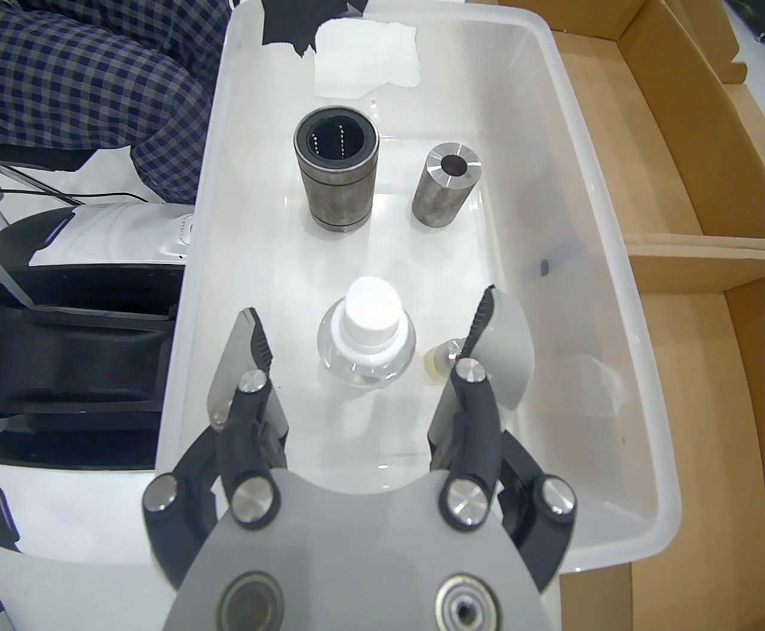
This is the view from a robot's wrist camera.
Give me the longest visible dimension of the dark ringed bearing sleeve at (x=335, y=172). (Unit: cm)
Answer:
Approx. 7.8 centimeters.
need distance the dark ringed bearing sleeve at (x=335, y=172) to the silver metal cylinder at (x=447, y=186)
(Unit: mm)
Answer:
Approx. 74 millimeters.
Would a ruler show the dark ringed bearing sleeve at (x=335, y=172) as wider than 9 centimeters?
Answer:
No.
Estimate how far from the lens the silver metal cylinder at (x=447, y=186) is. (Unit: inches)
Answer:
Approx. 7.3 inches.
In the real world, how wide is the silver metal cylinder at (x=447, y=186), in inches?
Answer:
Approx. 1.4 inches.
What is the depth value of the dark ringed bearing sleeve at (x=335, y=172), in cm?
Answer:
Approx. 16.3 centimeters.
